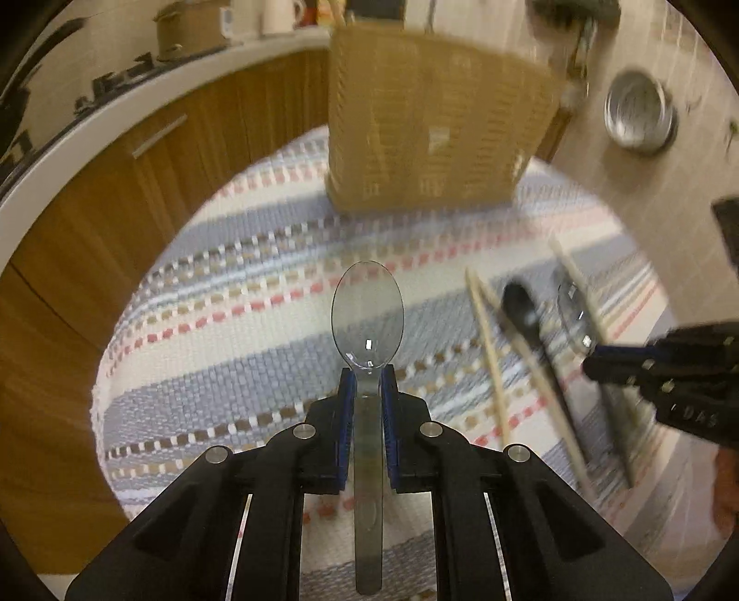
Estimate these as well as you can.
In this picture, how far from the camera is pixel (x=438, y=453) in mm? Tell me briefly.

71 mm.

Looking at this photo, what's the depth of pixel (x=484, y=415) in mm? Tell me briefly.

145 mm or so.

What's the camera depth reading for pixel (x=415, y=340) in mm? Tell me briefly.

About 165 mm.

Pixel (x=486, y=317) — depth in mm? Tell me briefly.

The camera is 179 mm from pixel (x=486, y=317).

